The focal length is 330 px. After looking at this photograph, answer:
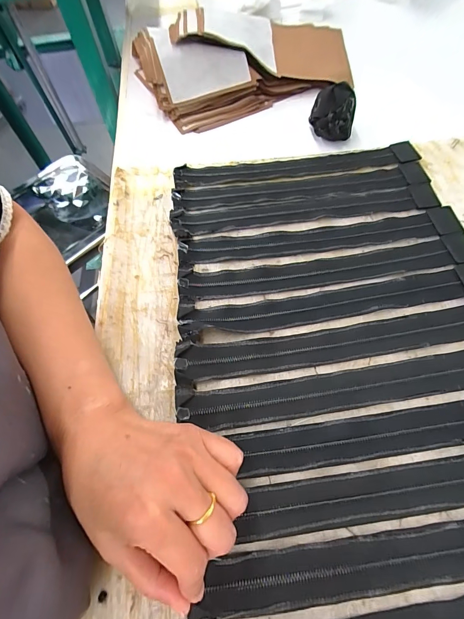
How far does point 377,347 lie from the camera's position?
0.937 ft

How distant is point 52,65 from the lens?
0.929 m

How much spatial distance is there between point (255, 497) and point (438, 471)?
134 mm

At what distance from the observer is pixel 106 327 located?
0.301 m

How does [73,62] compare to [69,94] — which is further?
[69,94]

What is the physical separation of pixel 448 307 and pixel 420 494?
16.6cm

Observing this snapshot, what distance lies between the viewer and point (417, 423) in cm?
25.5

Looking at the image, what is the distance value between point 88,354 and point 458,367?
0.298 m

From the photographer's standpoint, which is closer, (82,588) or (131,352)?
(82,588)

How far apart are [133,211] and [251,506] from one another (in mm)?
312

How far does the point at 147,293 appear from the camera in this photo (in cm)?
31.8

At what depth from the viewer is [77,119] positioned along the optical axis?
1.092 m

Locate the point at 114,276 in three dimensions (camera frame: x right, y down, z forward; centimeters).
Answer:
(-11.8, -3.4, 32.8)

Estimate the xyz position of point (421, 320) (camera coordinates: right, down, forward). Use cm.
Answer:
(17.1, 1.0, 29.7)

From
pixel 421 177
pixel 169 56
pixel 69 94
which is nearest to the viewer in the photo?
pixel 421 177

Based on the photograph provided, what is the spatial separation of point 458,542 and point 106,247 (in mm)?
381

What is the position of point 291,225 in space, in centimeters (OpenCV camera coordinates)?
(6.5, -9.1, 35.8)

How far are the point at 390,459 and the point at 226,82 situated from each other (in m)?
0.479

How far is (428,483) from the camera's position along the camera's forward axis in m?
0.234

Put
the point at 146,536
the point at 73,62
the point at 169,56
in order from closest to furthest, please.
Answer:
the point at 146,536 → the point at 169,56 → the point at 73,62

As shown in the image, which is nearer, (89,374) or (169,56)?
(89,374)

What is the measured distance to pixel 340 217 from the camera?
362 millimetres

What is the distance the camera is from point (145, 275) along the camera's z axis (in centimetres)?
32.8
